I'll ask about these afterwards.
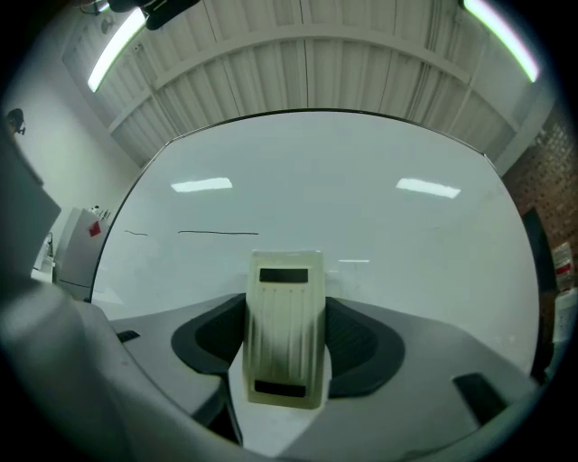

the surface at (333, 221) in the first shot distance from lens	4.0 inches
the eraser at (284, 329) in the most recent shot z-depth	3.3 inches
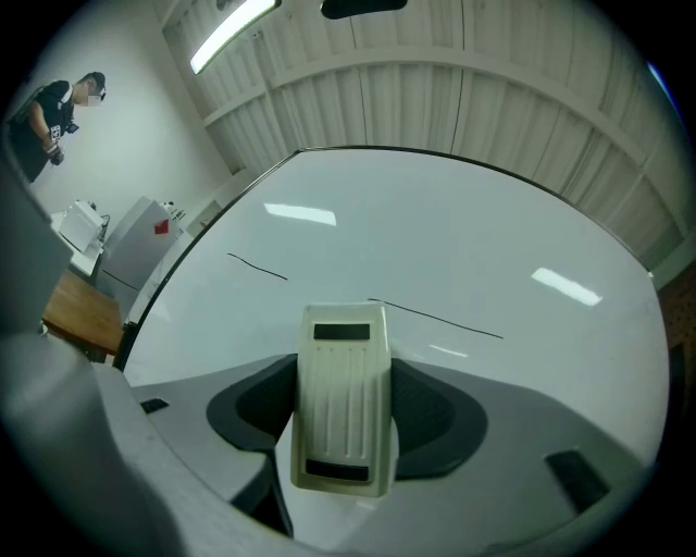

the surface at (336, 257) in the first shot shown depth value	3.7 inches
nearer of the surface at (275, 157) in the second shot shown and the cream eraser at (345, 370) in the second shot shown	The cream eraser at (345, 370) in the second shot shown
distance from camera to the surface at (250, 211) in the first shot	4.5 inches
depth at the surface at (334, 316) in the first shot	3.2 inches
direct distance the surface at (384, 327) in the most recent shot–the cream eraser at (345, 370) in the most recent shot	1.2 inches
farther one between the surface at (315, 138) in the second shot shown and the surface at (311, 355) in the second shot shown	The surface at (315, 138) in the second shot shown
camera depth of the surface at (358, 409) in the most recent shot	2.9 inches
